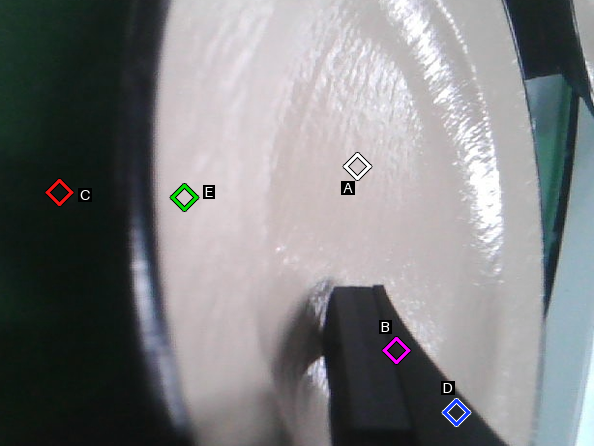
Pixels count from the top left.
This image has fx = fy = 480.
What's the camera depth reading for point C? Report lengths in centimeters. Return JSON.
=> {"answer_cm": 8.2}
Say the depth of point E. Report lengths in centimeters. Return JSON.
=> {"answer_cm": 7.1}
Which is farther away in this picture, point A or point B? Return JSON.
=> {"answer": "point A"}
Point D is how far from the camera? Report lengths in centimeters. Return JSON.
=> {"answer_cm": 7.1}
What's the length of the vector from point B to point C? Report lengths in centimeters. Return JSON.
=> {"answer_cm": 6.4}
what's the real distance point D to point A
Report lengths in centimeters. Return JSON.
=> {"answer_cm": 8.3}
